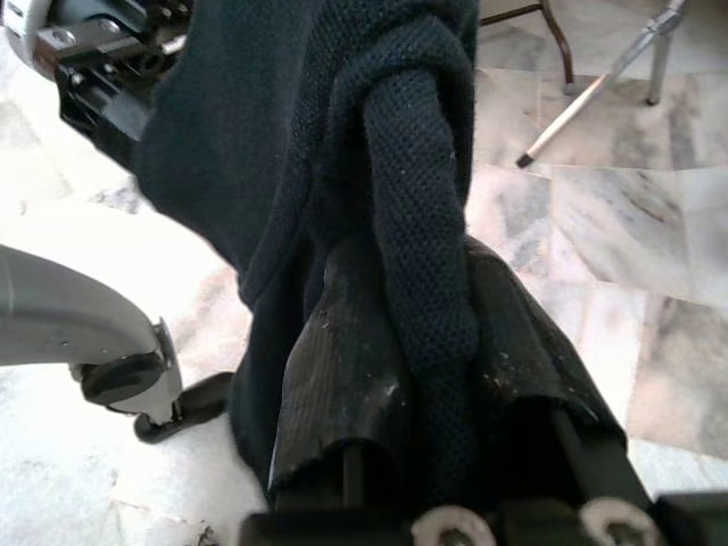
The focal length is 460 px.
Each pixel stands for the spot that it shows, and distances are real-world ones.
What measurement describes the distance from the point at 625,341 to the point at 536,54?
0.75 meters

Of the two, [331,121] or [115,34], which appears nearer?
[331,121]

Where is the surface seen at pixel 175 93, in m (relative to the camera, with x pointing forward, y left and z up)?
(0.125, 0.052, 0.048)

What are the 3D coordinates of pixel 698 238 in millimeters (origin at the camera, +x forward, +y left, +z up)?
(958, -707, 65)

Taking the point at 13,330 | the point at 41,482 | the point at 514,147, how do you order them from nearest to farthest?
the point at 13,330, the point at 41,482, the point at 514,147

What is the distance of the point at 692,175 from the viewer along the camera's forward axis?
1021mm

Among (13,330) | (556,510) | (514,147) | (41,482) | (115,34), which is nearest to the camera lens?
(556,510)

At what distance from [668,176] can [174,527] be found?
118.7 cm

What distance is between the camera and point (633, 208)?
3.212 ft

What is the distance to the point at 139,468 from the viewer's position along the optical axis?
0.72 m

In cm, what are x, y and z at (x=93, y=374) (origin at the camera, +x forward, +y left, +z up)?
(43.9, 26.2, -10.3)

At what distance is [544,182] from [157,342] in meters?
0.84

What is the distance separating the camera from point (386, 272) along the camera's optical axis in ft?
0.21

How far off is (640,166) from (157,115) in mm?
1142

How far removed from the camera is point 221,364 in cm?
81.7

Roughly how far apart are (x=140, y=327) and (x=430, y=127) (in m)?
0.48

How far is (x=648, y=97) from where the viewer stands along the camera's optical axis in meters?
1.08

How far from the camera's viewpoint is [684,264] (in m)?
0.93

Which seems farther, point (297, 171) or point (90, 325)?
point (90, 325)

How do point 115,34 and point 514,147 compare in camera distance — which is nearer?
point 115,34

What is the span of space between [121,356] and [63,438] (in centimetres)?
43.0

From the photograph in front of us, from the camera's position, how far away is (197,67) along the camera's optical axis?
0.12 m

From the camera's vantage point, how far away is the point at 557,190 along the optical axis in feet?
3.24
